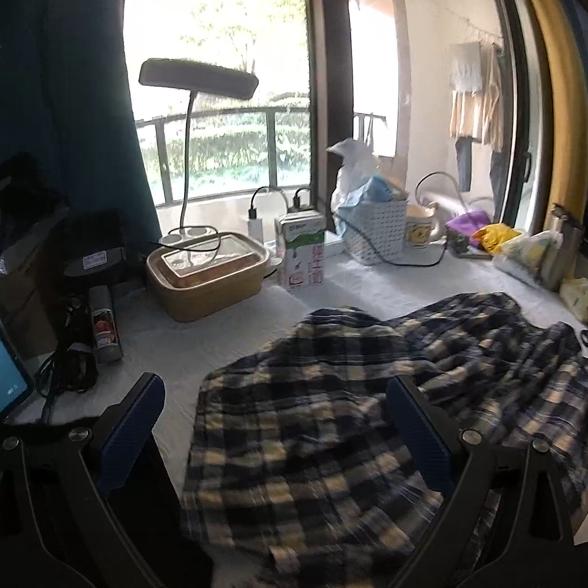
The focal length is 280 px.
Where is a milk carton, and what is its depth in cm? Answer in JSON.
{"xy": [299, 231], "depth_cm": 36.7}
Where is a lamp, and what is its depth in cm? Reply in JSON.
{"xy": [181, 74], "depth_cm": 23.6}
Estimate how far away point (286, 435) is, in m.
0.207
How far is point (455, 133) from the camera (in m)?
1.321
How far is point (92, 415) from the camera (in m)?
0.219
